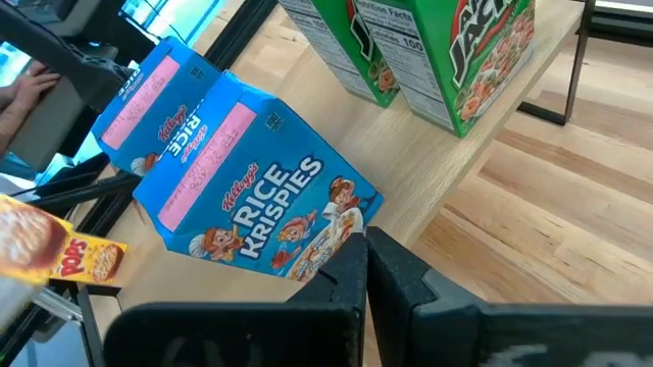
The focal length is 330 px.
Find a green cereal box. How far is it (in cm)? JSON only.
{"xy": [454, 44], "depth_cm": 15.0}
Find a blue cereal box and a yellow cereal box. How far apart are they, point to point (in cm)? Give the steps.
Blue cereal box: at (257, 200), depth: about 14.4 cm
Yellow cereal box: at (92, 255), depth: about 54.6 cm
Difference across the image: about 38.4 cm
Depth difference = 54.6 - 14.4 = 40.2 cm
Straight-line distance = sqrt(difference across the image^2 + depth difference^2) = sqrt(38.4^2 + 40.2^2) = 55.6 cm
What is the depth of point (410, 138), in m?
0.23
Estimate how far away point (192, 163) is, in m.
0.13
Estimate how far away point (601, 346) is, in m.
0.03
